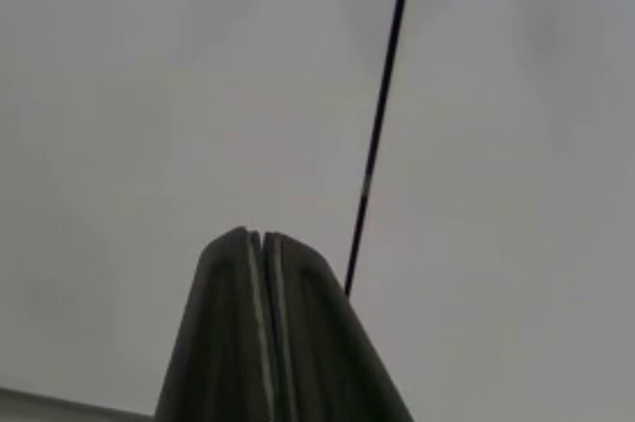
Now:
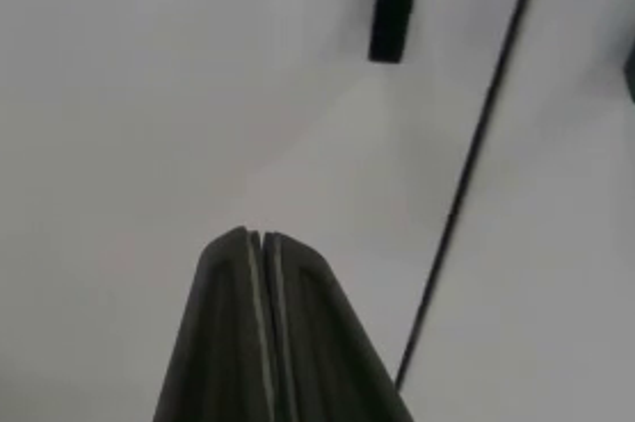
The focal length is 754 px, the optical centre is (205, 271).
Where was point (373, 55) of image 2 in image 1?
out of view
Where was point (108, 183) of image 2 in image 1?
[108, 45]
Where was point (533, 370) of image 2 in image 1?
[468, 214]
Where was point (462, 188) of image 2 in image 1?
[394, 32]
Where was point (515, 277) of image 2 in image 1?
[444, 117]
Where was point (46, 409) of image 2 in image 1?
[55, 291]
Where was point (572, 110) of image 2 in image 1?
out of view
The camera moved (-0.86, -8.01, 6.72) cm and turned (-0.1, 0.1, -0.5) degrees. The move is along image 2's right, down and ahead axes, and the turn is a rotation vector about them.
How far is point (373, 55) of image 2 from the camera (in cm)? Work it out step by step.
Same point in image 1: out of view, so can't triangulate
Estimated depth ~ 23.0 cm
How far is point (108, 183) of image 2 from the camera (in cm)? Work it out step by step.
Same point in image 1: (108, 45)
Lens distortion: small
Corrected for the turn = (108, 45) rotated by (0.1, -0.1, 0.5) degrees = (109, 43)
Parallax in y = 43 - 183 = -140 px
Pixels from centre = 43 - 271 = -228 px
Depth = (focal length * move down - pixels from centre * move ahead) / parallax = (754 * (-8.01) - (-228) * 6.72) / (-140) = (-6039.54 - (-1532.16)) / (-140) = -4507.38 / (-140) = 32.2 cm
